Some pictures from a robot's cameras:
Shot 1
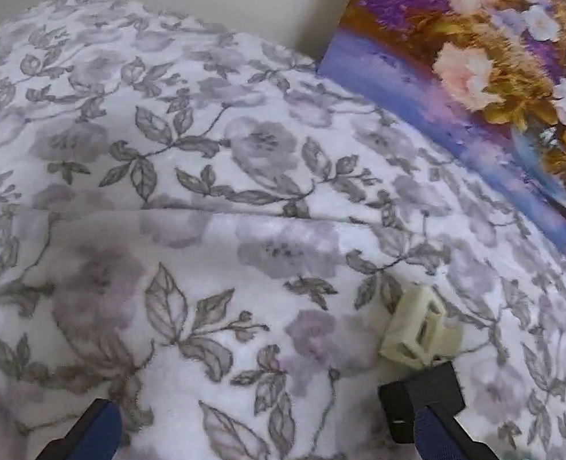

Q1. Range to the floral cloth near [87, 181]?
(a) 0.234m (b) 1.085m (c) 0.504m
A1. (a) 0.234m

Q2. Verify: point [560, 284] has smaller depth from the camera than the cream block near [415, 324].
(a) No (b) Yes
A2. (a) No

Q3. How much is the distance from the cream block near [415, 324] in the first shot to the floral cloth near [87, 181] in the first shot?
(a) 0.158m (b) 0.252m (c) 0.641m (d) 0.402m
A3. (b) 0.252m

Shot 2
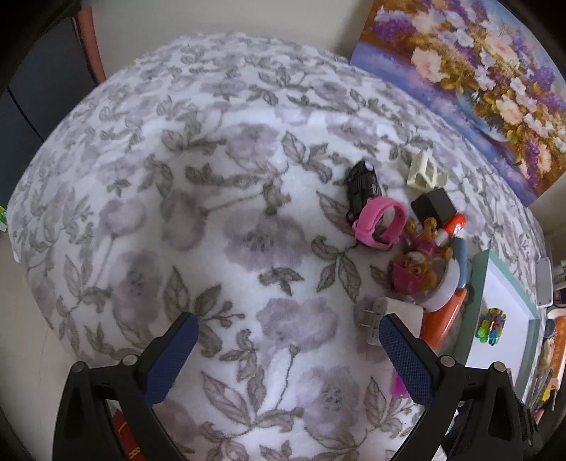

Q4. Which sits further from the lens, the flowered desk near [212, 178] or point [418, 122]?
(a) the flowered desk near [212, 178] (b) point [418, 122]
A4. (b) point [418, 122]

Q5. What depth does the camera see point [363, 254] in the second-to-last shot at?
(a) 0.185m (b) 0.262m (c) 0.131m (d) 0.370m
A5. (b) 0.262m

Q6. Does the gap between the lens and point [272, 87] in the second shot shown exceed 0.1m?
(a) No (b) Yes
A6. (b) Yes

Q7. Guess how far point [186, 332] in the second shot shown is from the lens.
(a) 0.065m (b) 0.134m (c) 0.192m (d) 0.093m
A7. (d) 0.093m

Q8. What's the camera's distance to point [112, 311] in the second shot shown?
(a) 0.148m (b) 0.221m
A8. (a) 0.148m

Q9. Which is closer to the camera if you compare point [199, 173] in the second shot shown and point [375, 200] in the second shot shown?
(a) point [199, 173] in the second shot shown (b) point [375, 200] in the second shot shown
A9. (b) point [375, 200] in the second shot shown

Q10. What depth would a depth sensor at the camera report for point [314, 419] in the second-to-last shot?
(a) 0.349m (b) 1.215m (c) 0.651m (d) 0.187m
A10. (d) 0.187m

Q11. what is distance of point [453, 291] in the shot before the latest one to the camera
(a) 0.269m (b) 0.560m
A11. (a) 0.269m

